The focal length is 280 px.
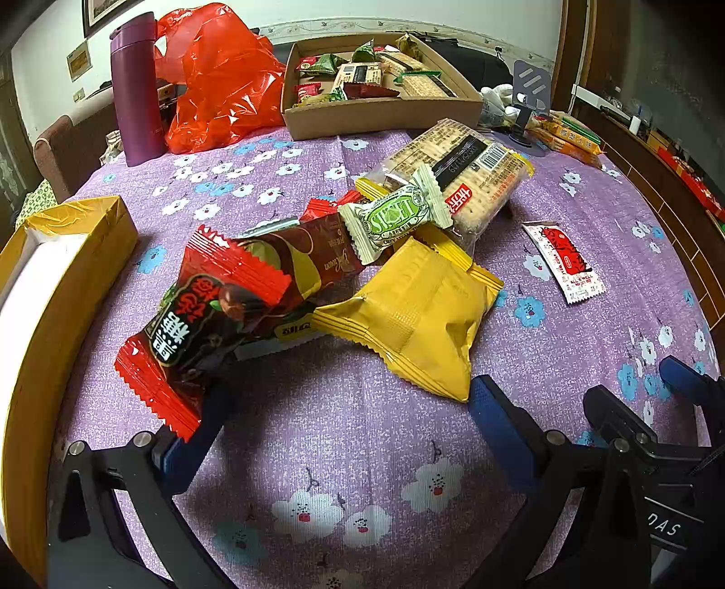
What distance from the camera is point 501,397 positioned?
8.3cm

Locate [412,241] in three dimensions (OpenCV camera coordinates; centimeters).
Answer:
(3.0, -2.7, 12.9)

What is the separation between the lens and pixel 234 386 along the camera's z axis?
0.112m

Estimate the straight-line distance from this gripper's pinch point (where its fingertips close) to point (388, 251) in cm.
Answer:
6.3

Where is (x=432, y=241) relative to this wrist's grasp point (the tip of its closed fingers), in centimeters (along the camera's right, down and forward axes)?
(4.5, -6.5, 1.3)

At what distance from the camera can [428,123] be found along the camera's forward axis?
233 mm

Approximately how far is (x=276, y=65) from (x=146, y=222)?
0.747 feet

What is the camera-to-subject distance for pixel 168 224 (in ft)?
0.593

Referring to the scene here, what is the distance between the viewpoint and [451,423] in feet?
0.334

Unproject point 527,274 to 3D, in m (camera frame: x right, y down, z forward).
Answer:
(0.112, -0.014, 0.149)

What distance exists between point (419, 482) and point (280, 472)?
0.178ft

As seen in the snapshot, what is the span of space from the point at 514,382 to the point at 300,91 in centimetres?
35.0

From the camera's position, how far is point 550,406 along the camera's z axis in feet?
0.331

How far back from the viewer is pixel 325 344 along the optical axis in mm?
125

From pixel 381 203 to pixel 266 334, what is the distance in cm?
8.2

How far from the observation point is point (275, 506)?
0.269ft

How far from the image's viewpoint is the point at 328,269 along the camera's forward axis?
0.115 m

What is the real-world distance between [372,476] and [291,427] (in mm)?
38

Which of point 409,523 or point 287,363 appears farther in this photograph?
point 287,363

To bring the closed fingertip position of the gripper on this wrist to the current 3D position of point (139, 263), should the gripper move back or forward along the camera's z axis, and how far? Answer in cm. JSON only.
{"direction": "forward", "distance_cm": 2.7}

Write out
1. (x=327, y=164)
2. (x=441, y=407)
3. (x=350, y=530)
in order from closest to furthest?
(x=350, y=530) → (x=441, y=407) → (x=327, y=164)

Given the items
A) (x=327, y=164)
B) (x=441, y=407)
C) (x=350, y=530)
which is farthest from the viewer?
(x=327, y=164)

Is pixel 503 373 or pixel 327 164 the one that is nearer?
pixel 503 373

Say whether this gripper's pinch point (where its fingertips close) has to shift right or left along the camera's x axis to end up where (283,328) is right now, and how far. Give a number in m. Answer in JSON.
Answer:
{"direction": "left", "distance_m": 0.026}

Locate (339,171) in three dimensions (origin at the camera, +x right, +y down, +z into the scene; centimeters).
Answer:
(-0.8, -10.1, 20.7)

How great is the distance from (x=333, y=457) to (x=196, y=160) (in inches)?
11.66

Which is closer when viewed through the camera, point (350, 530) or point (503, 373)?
point (350, 530)
